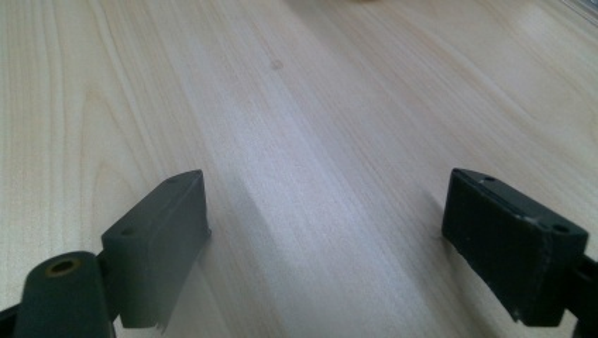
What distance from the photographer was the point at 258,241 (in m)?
0.100

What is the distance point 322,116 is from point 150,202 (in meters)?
0.077

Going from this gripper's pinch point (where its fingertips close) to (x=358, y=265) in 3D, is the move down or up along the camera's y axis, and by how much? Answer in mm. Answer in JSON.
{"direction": "down", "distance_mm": 24}

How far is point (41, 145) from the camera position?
121 millimetres

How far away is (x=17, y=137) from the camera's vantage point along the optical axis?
12.3 centimetres

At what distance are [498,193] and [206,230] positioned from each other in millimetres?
84

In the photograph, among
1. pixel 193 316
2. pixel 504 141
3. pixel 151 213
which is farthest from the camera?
pixel 504 141

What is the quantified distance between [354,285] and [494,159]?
7.2 centimetres

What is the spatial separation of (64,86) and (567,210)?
0.206 meters

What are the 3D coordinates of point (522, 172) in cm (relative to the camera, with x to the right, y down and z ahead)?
(8.2, 0.1, 11.1)

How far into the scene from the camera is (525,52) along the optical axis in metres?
0.143

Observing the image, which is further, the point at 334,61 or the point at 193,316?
the point at 334,61

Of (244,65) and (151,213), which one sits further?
(244,65)

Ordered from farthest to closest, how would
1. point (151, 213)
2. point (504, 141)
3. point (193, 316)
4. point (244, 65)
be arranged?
point (244, 65) → point (504, 141) → point (193, 316) → point (151, 213)

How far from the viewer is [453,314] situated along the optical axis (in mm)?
88

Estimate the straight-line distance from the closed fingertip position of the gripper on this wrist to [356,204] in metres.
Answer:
0.014

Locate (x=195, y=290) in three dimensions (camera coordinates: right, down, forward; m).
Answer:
(-0.032, 0.037, 0.093)

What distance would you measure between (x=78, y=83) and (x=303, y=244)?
12.5 centimetres

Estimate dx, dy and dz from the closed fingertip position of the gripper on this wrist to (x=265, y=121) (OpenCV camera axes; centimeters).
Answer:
(-2.2, -2.6, 1.2)

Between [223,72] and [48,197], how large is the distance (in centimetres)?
8.3

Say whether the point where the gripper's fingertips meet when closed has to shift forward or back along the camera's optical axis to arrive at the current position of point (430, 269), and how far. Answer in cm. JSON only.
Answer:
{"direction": "back", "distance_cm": 1.7}

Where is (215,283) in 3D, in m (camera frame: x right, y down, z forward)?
(-0.026, 0.036, 0.094)

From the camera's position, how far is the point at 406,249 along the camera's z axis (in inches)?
3.86

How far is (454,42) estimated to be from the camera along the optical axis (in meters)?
0.146

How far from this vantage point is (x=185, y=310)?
91mm

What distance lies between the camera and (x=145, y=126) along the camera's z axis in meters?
0.125

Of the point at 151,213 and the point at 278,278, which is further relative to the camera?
the point at 278,278
